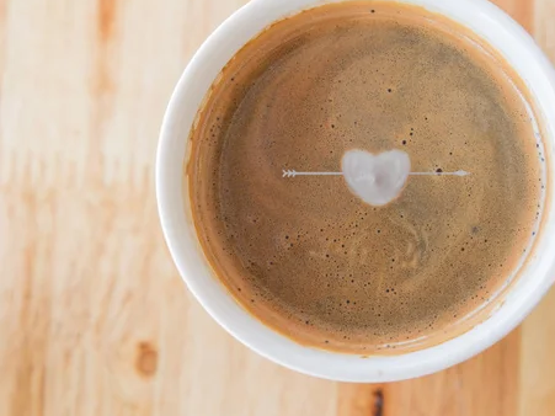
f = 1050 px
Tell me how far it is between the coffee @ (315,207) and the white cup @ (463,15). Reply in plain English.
The distance is about 0.054 m.

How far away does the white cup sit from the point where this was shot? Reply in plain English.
Depth: 0.217 m.

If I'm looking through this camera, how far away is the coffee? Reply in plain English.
It's about 0.233 m away.

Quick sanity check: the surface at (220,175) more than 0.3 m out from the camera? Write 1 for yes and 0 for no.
0

